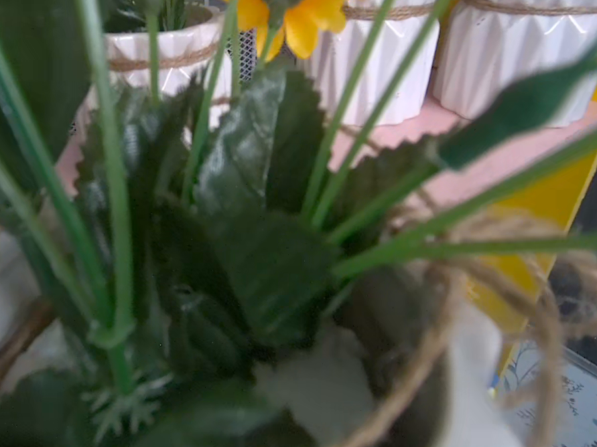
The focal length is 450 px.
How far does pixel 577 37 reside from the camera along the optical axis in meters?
0.298

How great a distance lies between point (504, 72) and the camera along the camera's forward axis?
1.024ft

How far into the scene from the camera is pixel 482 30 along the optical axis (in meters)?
0.309

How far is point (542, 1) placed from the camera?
0.289 meters

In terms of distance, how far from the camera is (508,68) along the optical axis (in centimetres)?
31.0

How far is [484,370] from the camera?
0.219 ft

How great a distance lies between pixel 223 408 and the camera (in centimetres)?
6.5

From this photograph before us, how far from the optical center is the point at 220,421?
0.210 ft
